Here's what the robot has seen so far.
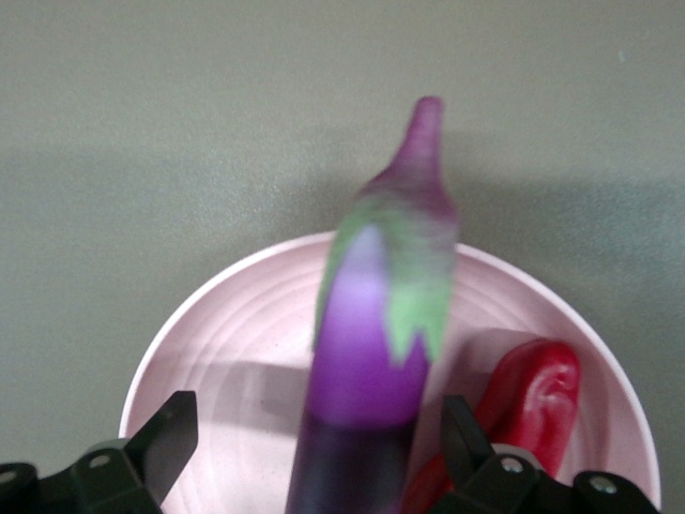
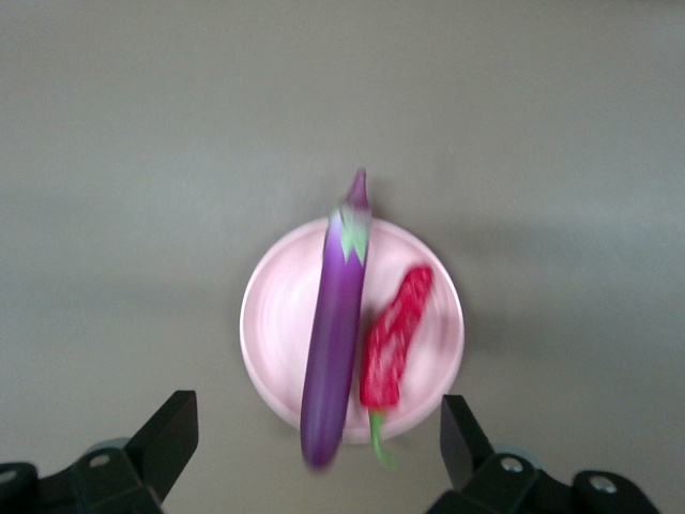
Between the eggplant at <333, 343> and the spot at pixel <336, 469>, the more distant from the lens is the spot at pixel <336, 469>.
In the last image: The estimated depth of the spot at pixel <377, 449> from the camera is 38.9 cm.
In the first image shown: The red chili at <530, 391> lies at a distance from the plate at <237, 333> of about 11.2 cm.
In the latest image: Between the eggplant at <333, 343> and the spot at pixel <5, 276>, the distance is 34.9 cm.
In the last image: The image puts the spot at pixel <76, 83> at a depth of 39.4 cm.
